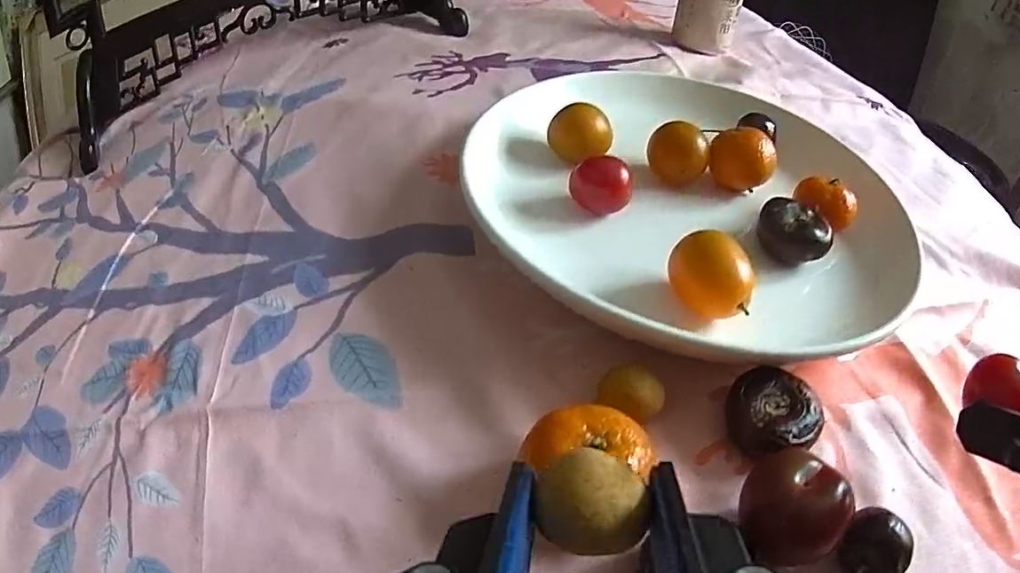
If a marble started at the white plate @ <838, 305> and rolled straight toward the left edge of the photo, would it cross the photo's centre line? Return JSON.
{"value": "yes"}
If I pad the canvas so the dark wrinkled fruit @ <774, 412> ends up centred, which side needs no padding, left or right? Return JSON.
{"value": "left"}
If this photo were printed and then turned round through a full circle, which side would the dark wrinkled fruit @ <774, 412> be on, right or left? Return JSON.
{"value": "right"}
Which side edge of the frame is the smooth orange fruit @ <710, 269> closest to: right or left? Return JSON.
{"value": "right"}
